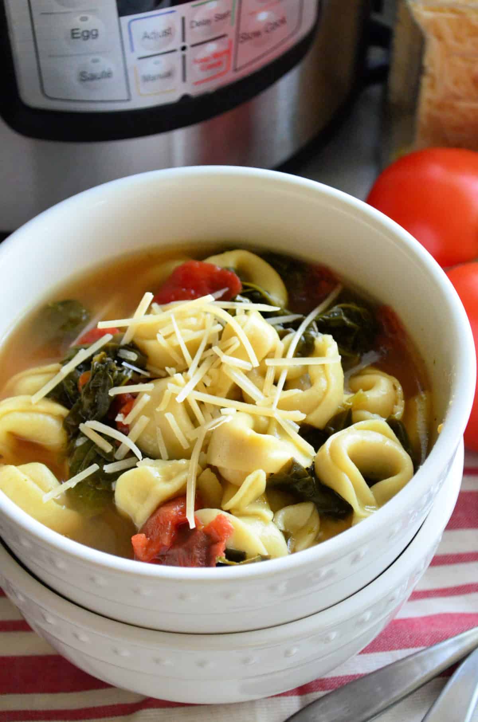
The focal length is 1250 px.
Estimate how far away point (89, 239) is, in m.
0.410
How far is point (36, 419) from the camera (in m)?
0.380
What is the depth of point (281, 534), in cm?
35.2
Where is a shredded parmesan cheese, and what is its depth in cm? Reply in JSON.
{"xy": [242, 406], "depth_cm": 35.8}
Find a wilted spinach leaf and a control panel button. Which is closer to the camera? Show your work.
Wilted spinach leaf: pixel (96, 383), depth ≈ 37.9 cm
Control panel button: pixel (153, 32), depth ≈ 42.7 cm
Comparison: 37.9 < 42.7
Closer: wilted spinach leaf
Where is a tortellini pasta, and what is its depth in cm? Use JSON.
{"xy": [364, 465], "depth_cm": 36.9}
